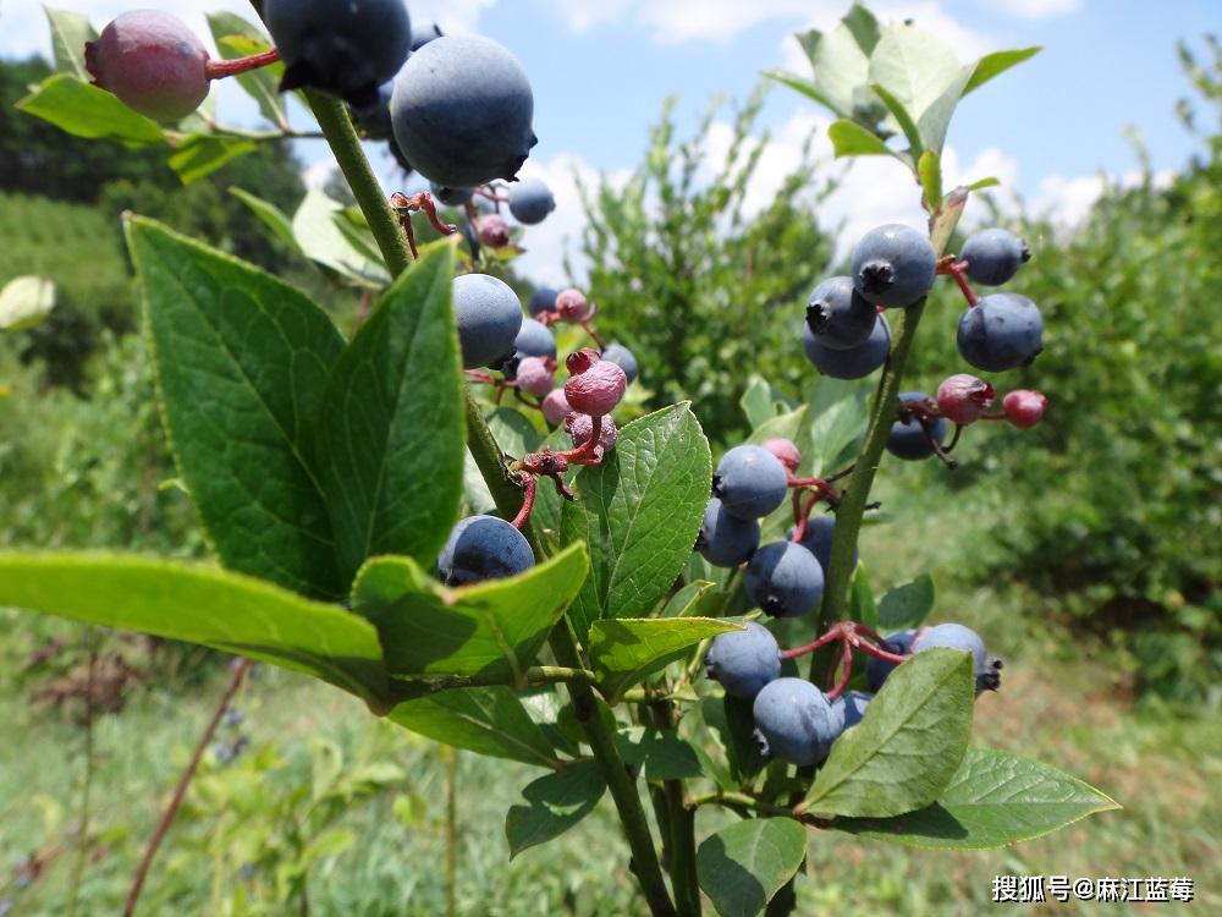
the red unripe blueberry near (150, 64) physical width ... 1 centimetre.
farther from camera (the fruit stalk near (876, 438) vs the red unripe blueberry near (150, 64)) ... The fruit stalk.
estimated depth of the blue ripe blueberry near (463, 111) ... 10 centimetres.
